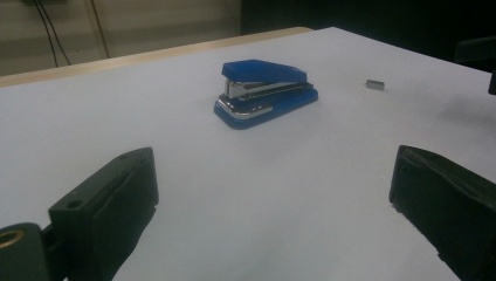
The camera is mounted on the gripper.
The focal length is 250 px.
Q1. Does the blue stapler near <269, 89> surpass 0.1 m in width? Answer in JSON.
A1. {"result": false}

